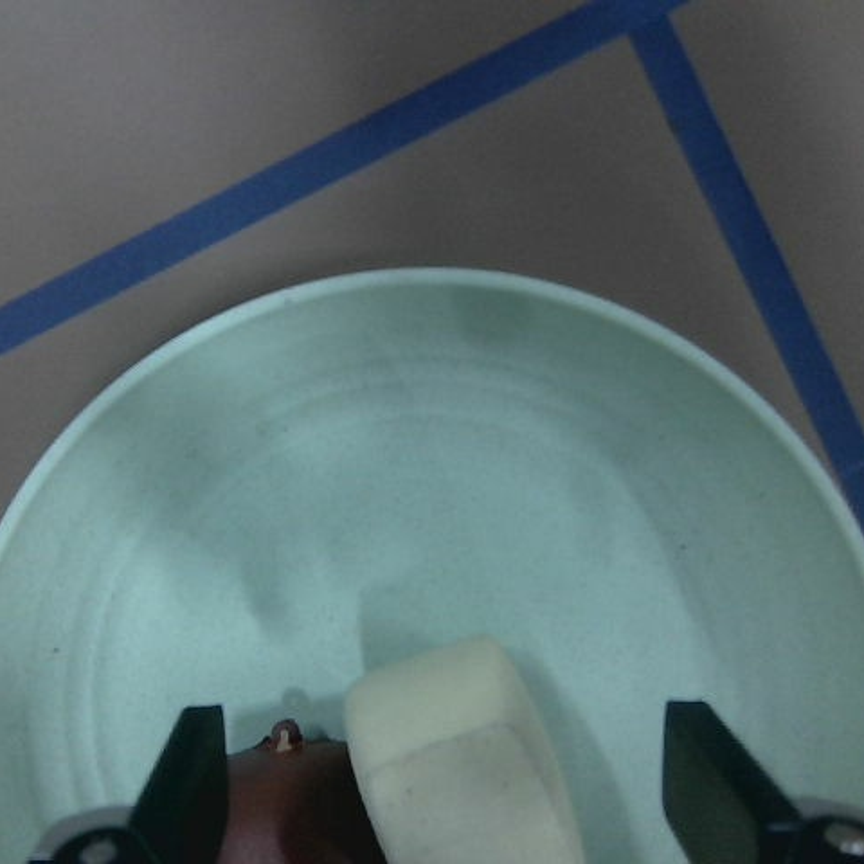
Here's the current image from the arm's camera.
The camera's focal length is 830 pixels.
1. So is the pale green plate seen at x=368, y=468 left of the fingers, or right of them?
Left
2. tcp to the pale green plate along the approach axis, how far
3.6cm
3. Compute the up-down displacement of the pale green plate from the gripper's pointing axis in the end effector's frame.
Up: 4.6cm
